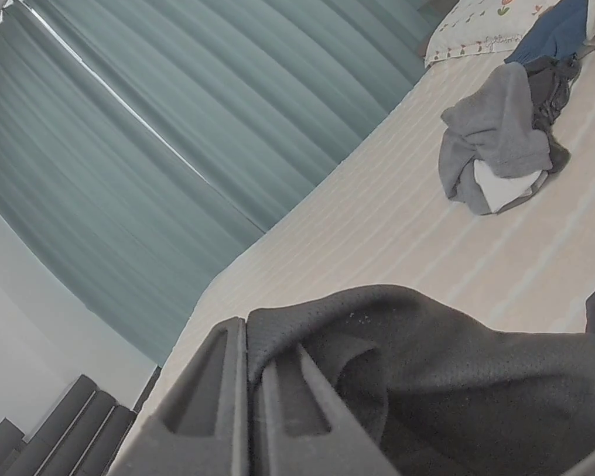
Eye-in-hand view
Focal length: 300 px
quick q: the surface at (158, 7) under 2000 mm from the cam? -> Yep
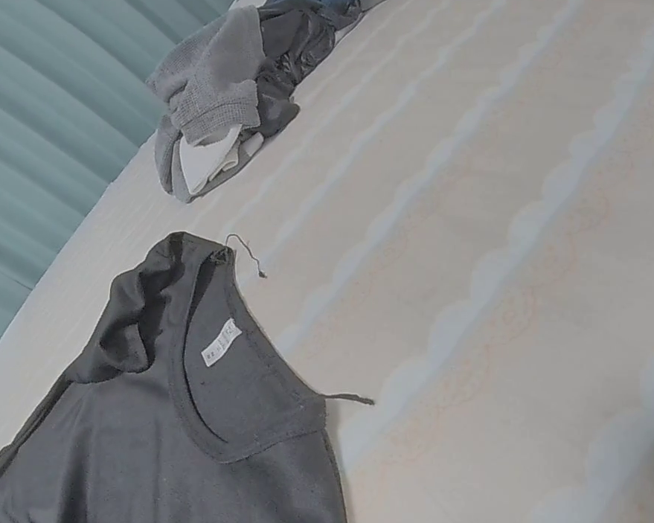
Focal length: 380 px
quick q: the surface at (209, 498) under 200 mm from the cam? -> Yep
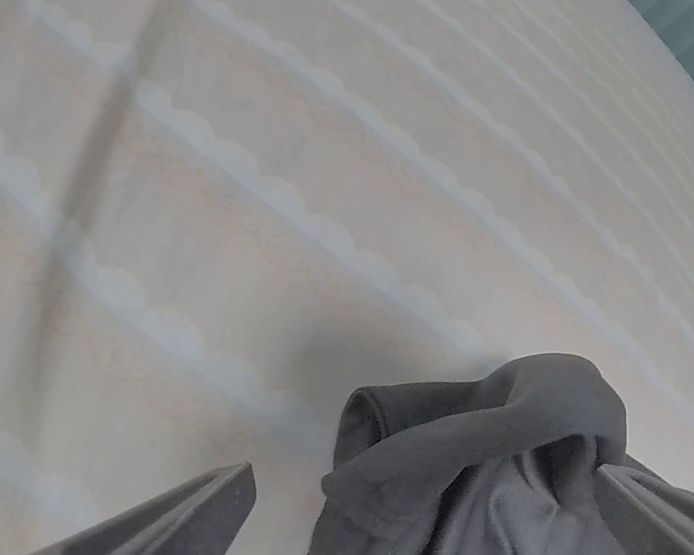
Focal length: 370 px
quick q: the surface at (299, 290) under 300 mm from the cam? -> Yep
